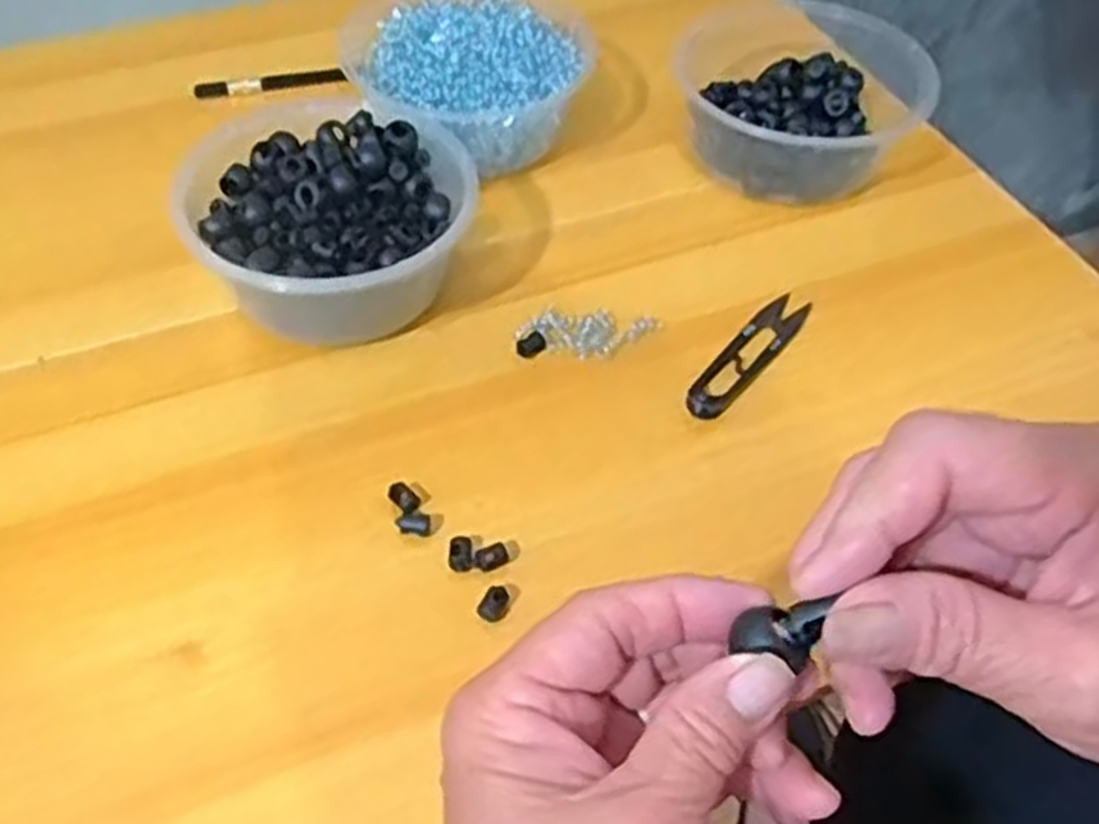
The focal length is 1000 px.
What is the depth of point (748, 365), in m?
0.49
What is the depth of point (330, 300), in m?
0.47
